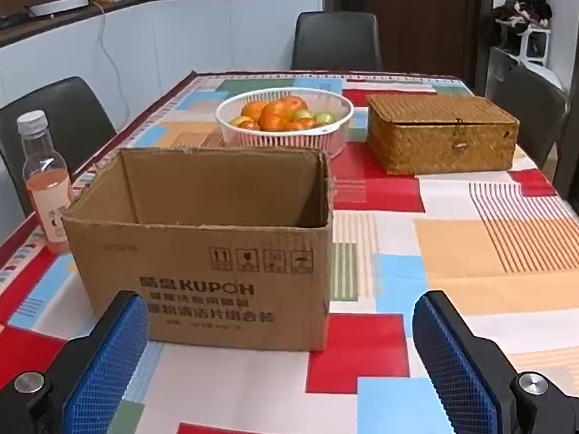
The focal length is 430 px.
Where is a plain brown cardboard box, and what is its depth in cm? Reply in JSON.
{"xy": [222, 239], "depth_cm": 32.8}
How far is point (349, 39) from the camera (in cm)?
182.1
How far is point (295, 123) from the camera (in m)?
0.730
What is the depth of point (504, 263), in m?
0.488
